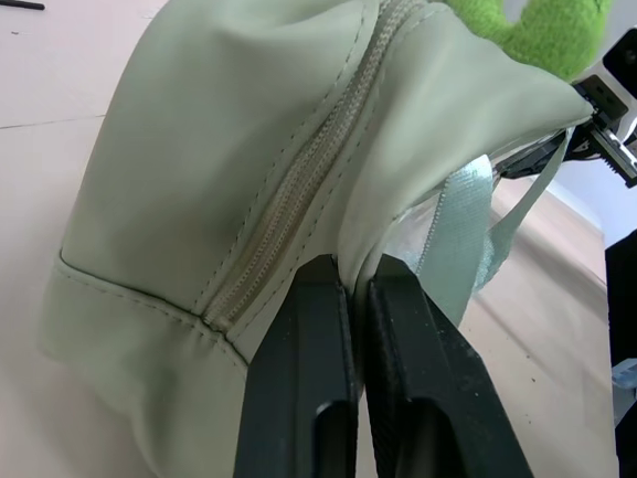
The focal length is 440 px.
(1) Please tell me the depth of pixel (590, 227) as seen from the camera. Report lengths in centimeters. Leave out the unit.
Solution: 65.1
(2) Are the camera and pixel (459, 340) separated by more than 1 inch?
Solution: yep
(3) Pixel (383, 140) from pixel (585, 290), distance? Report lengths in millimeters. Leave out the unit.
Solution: 468
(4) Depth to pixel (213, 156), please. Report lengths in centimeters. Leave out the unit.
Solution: 10.4
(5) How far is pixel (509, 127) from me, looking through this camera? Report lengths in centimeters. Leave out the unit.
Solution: 9.9
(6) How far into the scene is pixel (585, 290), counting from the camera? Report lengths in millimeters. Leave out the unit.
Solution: 463
